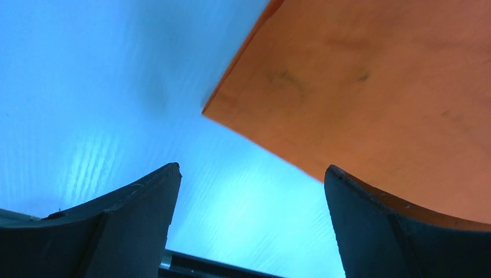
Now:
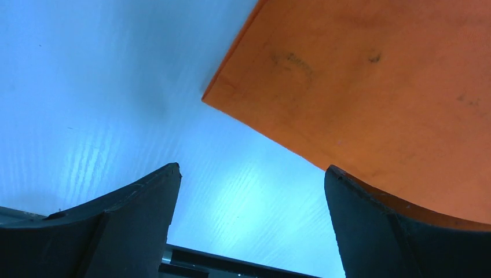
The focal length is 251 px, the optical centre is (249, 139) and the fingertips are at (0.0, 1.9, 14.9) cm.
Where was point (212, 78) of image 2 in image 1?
[212, 93]
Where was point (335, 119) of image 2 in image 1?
[327, 132]
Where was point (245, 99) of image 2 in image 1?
[242, 113]
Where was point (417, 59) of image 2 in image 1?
[402, 78]
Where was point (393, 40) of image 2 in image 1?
[379, 60]
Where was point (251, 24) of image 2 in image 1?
[248, 45]
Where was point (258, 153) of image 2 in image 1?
[255, 163]
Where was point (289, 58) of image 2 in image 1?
[283, 76]
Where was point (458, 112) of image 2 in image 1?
[443, 126]
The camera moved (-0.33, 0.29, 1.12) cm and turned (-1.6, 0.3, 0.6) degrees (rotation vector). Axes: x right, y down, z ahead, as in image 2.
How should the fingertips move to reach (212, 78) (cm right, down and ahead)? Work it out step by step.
Same point in image 1: (212, 93)
Lens distortion: small
With the camera's turn undone = (212, 93) rotated by (1.6, -0.3, -0.6) degrees = (210, 86)
Disparity in y = 86 - 78 = 8 px, too small to triangulate
Estimated depth ≈ 15.7 cm
Right of the camera = (x - centre x) × depth / focal length = (212 - 249) × 15.7 / 251 = -2.3 cm
Down from the camera = (y - centre y) × depth / focal length = (78 - 139) × 15.7 / 251 = -3.8 cm
Offset = (right, down, depth) - fingertips = (-2.3, -3.8, 15.7) - (0.0, 1.9, 14.9) = (-2.3, -5.7, 0.8) cm
Between the fingers? no
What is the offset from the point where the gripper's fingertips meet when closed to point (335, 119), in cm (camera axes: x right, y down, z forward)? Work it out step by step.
Same point in image 1: (327, 132)
Lens distortion: small
With the camera's turn undone = (327, 132) rotated by (1.6, -0.3, -0.6) degrees = (326, 124)
Disparity in x = 326 - 335 = -9 px, too small to triangulate
Estimated depth ≈ 17.8 cm
Right of the camera = (x - centre x) × depth / focal length = (335 - 249) × 17.8 / 251 = 6.1 cm
Down from the camera = (y - centre y) × depth / focal length = (119 - 139) × 17.8 / 251 = -1.4 cm
Offset = (right, down, depth) - fingertips = (6.1, -1.4, 17.8) - (0.0, 1.9, 14.9) = (6.1, -3.3, 2.9) cm
Between the fingers? no
